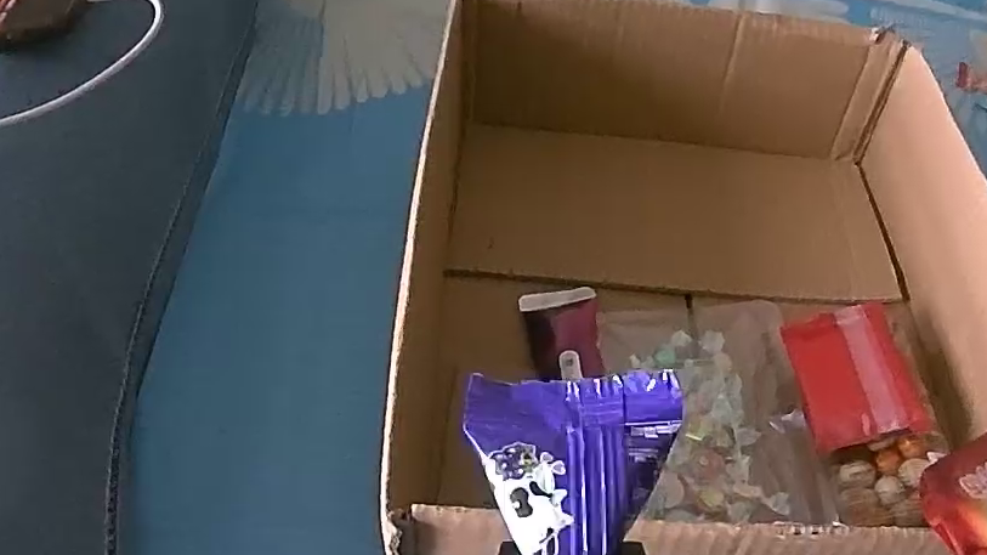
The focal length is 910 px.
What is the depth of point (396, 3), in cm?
66.1
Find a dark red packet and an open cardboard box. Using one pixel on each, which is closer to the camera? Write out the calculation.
Dark red packet: pixel (561, 329), depth ≈ 45.7 cm
Open cardboard box: pixel (698, 117), depth ≈ 56.6 cm
Comparison: 45.7 < 56.6
Closer: dark red packet
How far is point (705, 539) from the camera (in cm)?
29.4
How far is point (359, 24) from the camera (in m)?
0.652
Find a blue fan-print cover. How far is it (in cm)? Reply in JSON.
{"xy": [310, 214], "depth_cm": 55.0}
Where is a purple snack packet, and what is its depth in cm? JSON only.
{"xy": [571, 469], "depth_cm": 14.7}
